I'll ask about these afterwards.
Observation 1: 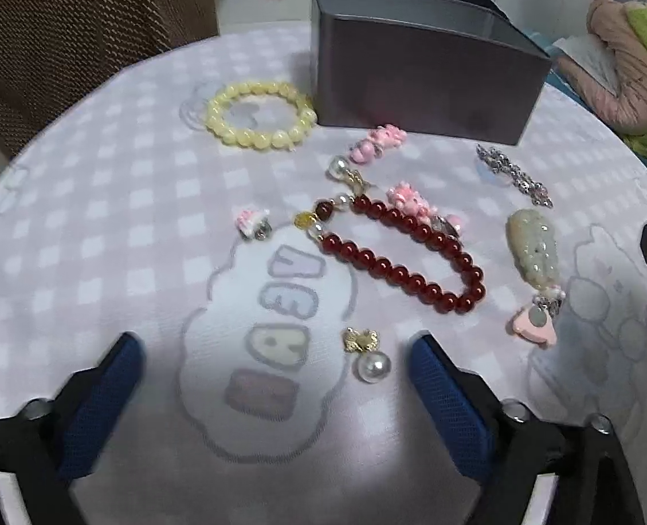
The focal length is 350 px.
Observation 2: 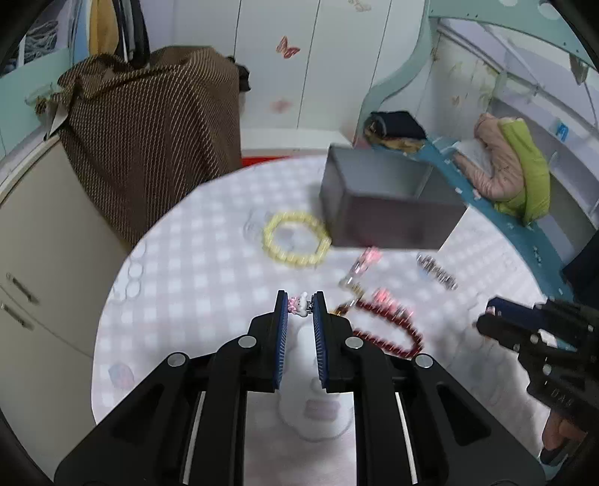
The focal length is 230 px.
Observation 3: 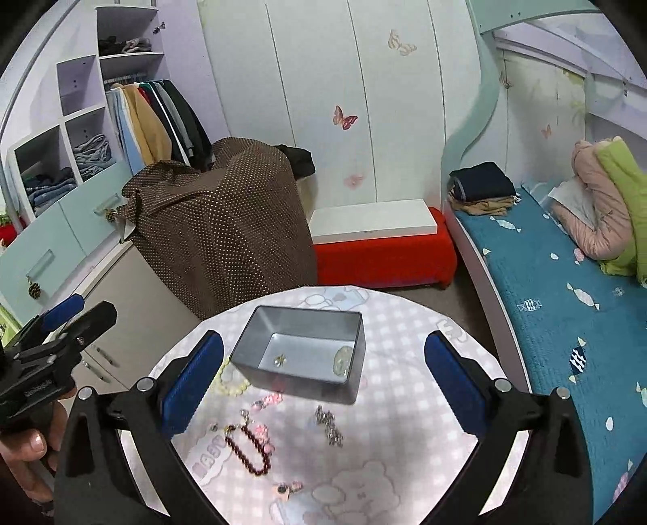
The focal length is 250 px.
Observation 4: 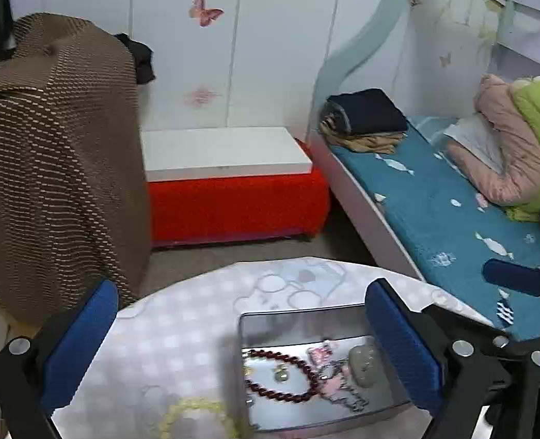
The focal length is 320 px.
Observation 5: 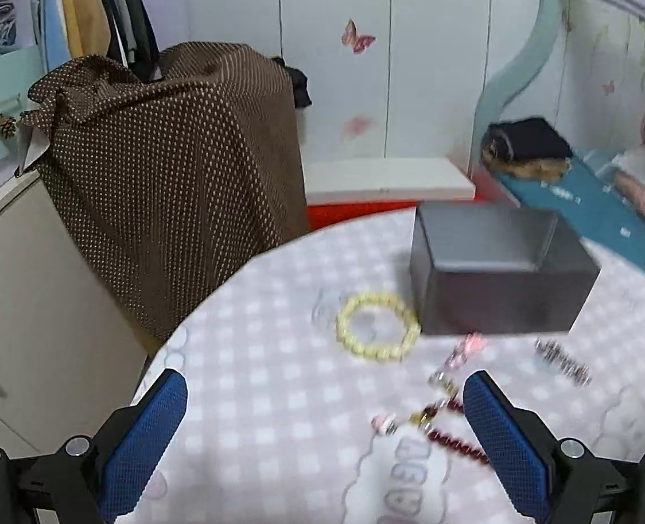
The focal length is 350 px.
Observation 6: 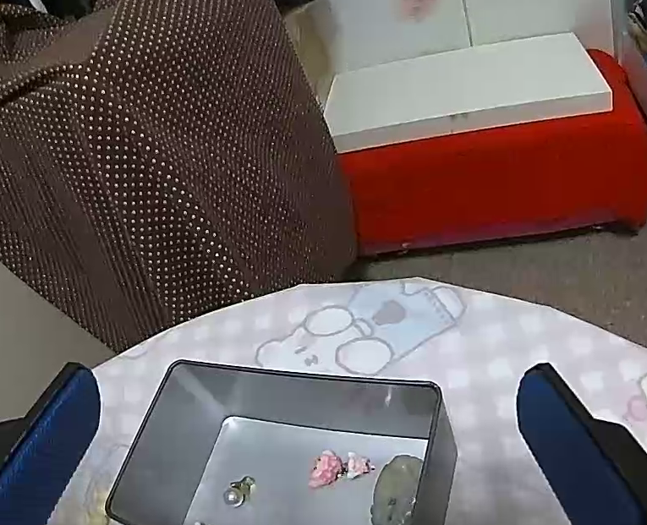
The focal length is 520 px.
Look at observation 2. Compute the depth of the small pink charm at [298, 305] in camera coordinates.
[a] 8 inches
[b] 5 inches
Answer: b
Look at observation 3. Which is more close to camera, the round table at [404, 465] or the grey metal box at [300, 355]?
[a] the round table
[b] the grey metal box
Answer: a
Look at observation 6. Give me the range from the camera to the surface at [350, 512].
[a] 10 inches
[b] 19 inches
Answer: a
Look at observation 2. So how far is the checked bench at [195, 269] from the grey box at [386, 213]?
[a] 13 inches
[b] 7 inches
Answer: b
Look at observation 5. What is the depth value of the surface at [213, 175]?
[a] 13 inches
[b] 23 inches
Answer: b
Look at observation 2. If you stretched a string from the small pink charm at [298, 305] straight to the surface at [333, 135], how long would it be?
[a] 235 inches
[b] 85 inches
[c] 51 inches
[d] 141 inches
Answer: c
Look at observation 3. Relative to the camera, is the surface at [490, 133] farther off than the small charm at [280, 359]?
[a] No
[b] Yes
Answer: b
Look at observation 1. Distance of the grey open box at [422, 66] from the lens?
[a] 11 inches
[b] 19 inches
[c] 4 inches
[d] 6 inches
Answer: d
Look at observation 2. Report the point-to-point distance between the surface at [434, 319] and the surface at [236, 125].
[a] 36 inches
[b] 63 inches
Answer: a
